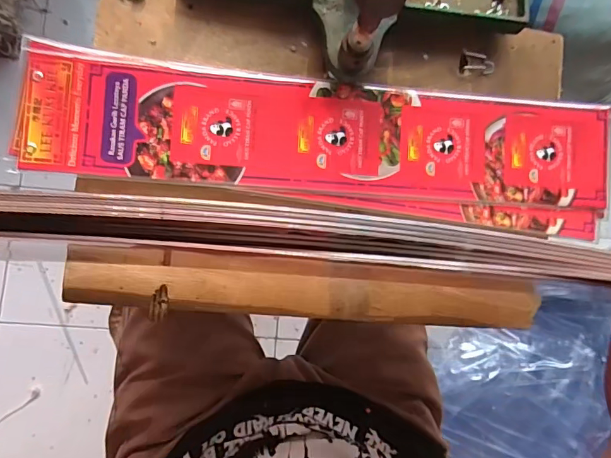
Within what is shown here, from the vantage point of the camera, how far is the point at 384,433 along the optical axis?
0.46m

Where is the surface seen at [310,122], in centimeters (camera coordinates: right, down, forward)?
(0.4, -10.1, 43.5)

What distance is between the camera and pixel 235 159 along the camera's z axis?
42.2 cm

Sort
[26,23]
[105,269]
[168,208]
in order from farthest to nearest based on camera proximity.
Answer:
[26,23] > [105,269] > [168,208]

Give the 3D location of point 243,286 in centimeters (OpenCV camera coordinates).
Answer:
(-5.8, 5.4, 42.6)

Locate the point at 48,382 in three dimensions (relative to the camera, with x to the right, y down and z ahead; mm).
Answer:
(-580, 346, 1032)

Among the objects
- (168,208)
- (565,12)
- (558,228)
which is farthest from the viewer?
(565,12)

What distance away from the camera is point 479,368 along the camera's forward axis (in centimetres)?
108.2

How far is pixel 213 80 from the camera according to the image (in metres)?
0.42

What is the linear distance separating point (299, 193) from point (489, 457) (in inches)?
37.81

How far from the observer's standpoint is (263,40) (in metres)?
0.45

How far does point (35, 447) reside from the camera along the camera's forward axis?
3.373ft

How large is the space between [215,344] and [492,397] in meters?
0.82

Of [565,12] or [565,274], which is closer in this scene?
[565,274]

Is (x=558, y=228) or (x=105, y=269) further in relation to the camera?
(x=558, y=228)

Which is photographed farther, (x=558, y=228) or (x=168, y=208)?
(x=558, y=228)

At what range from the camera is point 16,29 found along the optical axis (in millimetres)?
1054

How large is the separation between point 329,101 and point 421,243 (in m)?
0.19

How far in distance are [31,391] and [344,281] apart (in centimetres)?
92.6

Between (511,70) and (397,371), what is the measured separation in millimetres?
348

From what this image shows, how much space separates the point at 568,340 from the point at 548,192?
2.578 feet

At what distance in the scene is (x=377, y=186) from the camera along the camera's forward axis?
439 millimetres

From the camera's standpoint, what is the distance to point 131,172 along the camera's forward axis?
40.6 centimetres
